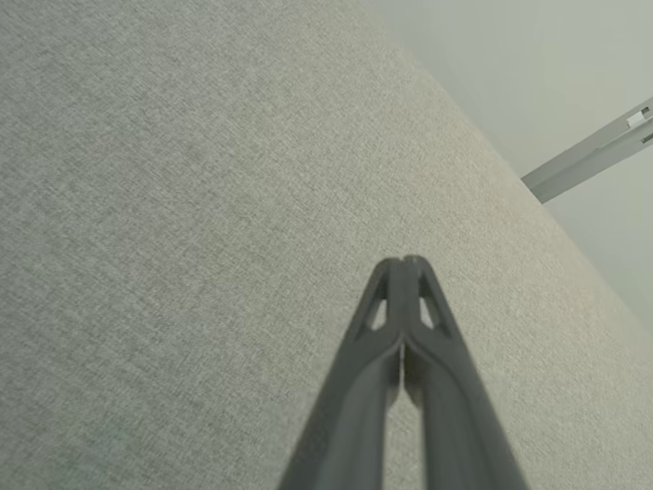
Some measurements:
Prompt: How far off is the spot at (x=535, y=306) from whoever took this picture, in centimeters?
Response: 34.4cm

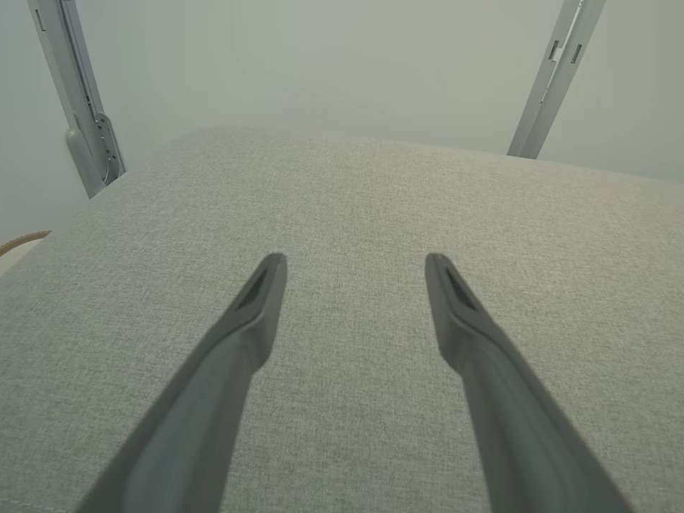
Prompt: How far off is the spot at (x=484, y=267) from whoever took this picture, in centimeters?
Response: 28.3cm

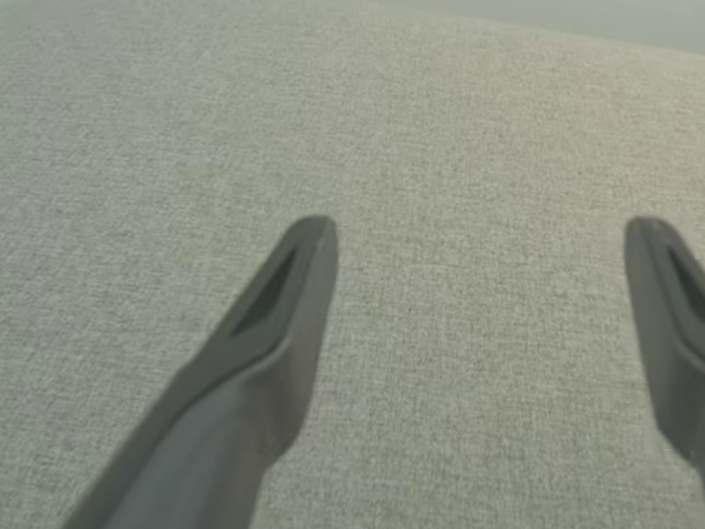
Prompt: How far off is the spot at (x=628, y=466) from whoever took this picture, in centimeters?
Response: 22.2cm

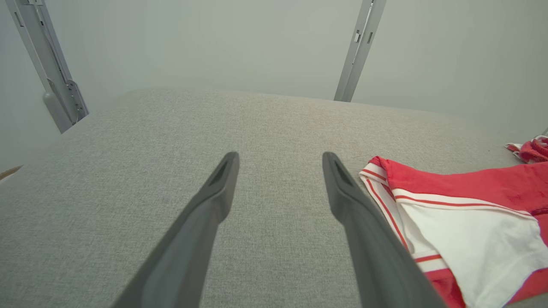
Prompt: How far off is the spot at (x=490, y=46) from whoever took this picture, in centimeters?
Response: 71.6cm

